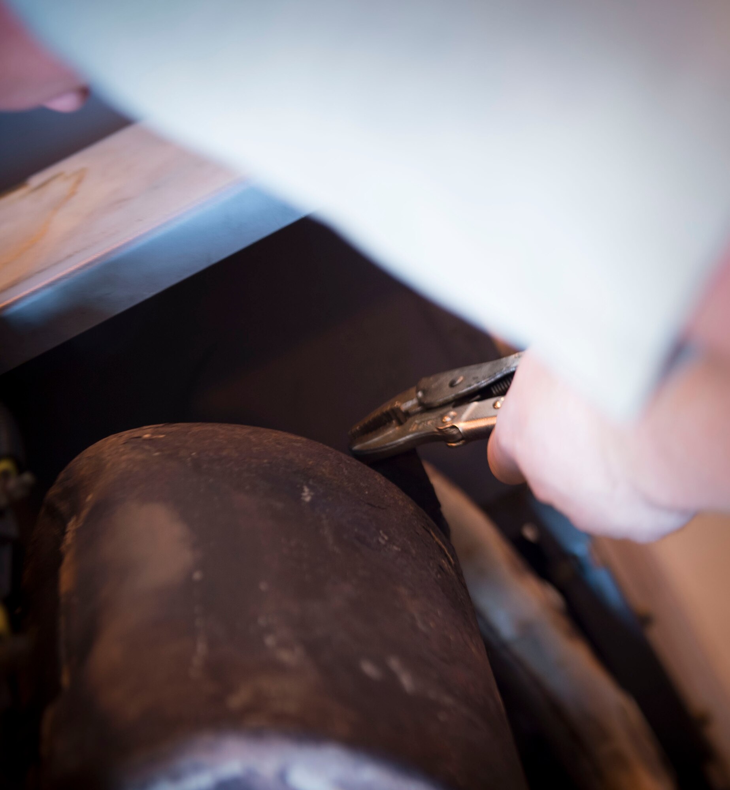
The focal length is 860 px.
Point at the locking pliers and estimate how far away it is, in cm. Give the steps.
Position in the image: (438, 410)
Opposite edges: (351, 448), (521, 354)
Size in the image = √((521 − 351)² + (448 − 354)²) = 194 px
True size ≈ 10.5 cm
Depth = focal length × true size ÷ size in the image = 860 × 10.5 ÷ 194 = 46.5 cm
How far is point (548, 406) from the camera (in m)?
0.35
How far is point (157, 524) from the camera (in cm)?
33.6
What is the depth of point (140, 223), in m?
0.45
